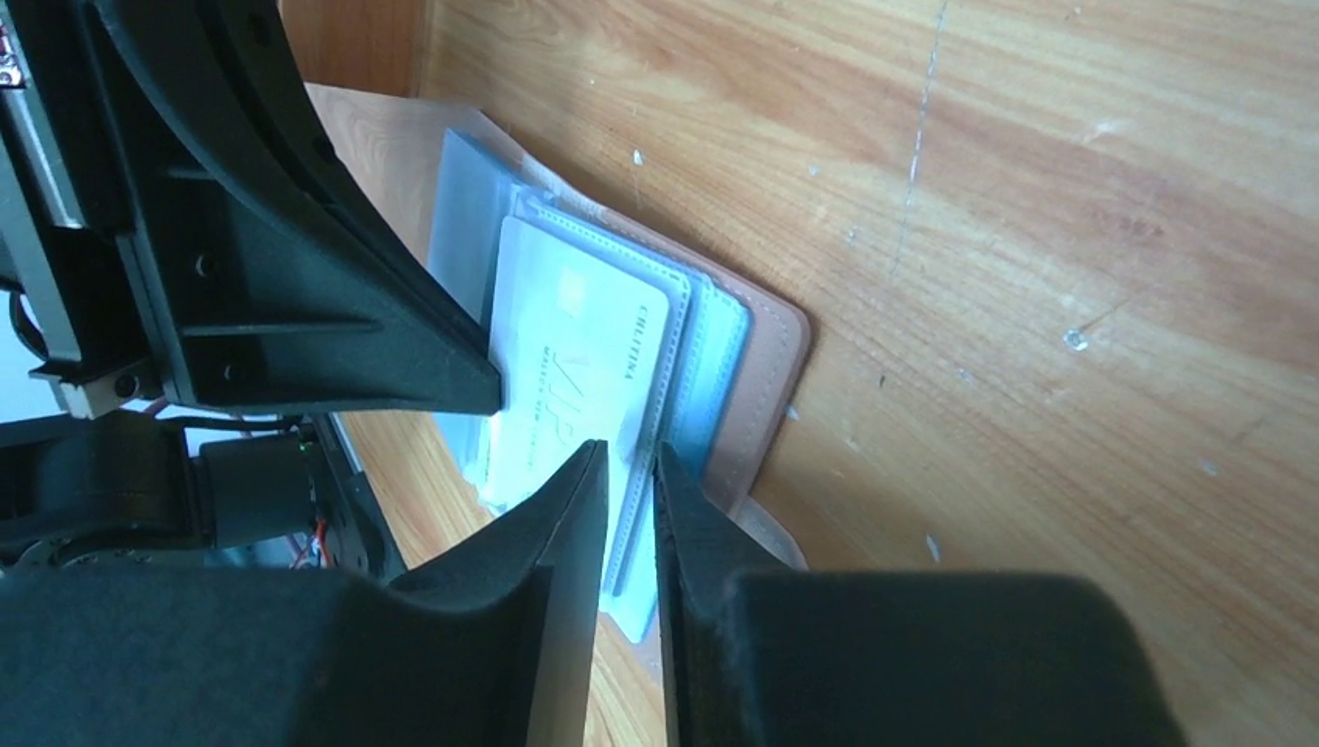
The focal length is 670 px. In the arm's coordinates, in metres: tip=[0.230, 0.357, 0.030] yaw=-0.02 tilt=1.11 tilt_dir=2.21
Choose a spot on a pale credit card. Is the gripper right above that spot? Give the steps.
Pale credit card: pixel (579, 318)
Spot straight below the gripper: (642, 455)
Offset right in the image ~ -0.017 m
Offset up in the image ~ 0.031 m
Image right, in the arm's axes = (cos(yaw), sin(yaw)) = (cos(-0.02), sin(-0.02)) = (1.000, -0.020)
Image up, in the arm's axes = (-sin(yaw), cos(yaw)) = (0.020, 1.000)
Move = offset right * image right + offset up * image up = -0.017 * (1.000, -0.020) + 0.031 * (0.020, 1.000) = (-0.016, 0.031) m
Target = tip + move = (0.230, 0.357) + (-0.016, 0.031) = (0.214, 0.388) m
Distance to move = sqrt((-0.016)**2 + 0.031**2) = 0.035 m
Lined up (within 0.02 m)? 0.035 >= 0.02, so no
